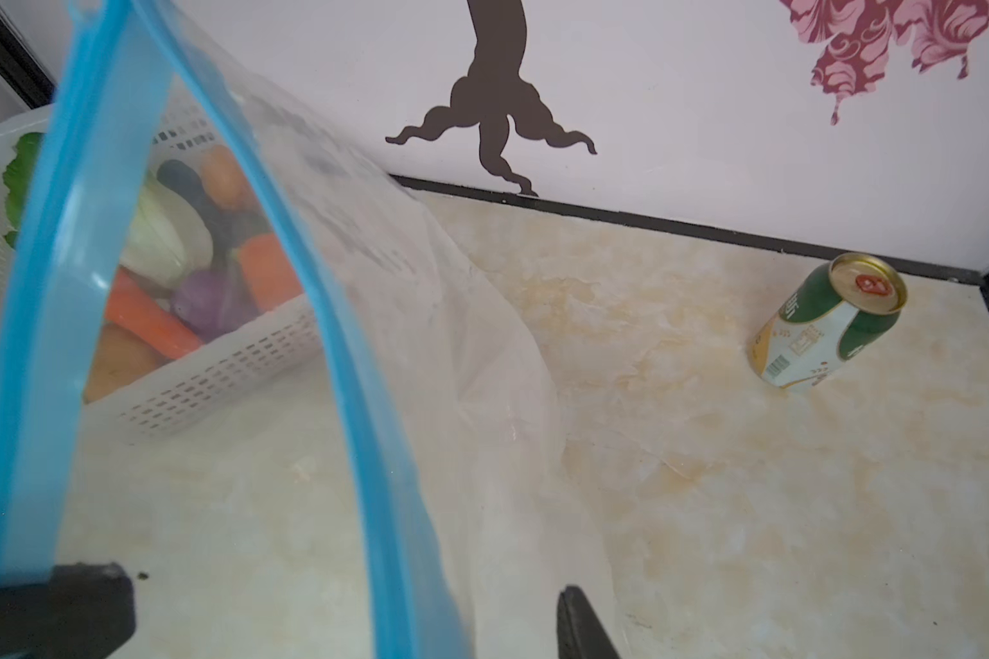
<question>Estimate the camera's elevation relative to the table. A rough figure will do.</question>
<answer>roughly 36 centimetres</answer>
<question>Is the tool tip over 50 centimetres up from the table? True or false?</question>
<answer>false</answer>
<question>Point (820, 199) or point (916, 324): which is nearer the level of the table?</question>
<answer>point (916, 324)</answer>
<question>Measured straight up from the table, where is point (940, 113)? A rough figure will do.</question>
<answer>roughly 13 centimetres</answer>
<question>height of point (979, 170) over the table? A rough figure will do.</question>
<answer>roughly 8 centimetres</answer>
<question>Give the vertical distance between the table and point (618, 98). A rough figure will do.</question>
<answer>roughly 10 centimetres</answer>
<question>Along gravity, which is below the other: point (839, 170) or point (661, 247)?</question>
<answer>point (661, 247)</answer>
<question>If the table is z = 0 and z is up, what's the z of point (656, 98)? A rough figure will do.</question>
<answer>roughly 10 centimetres</answer>
